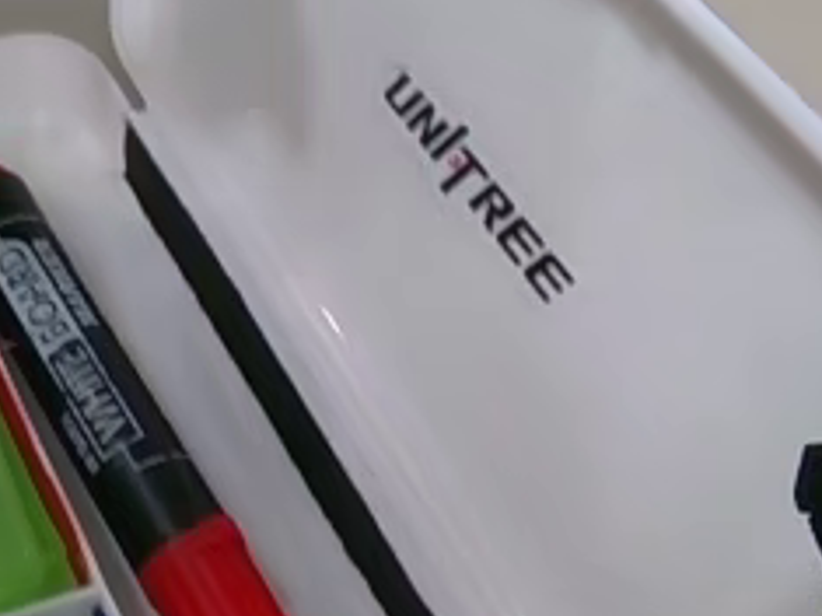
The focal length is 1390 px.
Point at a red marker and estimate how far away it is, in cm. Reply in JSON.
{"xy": [166, 519], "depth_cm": 21.3}
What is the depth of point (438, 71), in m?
0.223
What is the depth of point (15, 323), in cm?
23.7
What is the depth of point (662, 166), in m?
0.190
